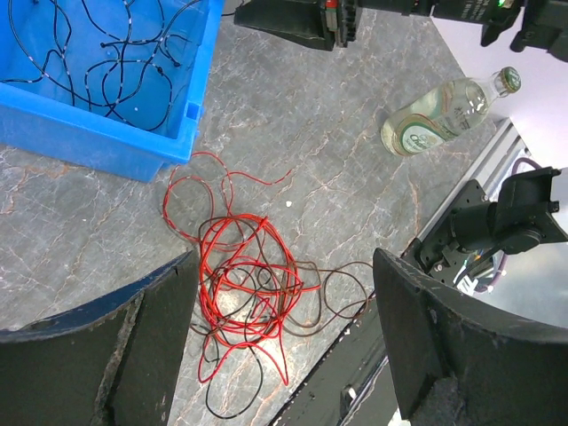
**Question:** Relative to my fingertips, how far to the side is the blue bin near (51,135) (inches)?
**Answer:** 6.2 left

**Question:** If the gripper moves 2 in in the direction it points, is it still short of the blue bin, or not?
**Answer:** yes

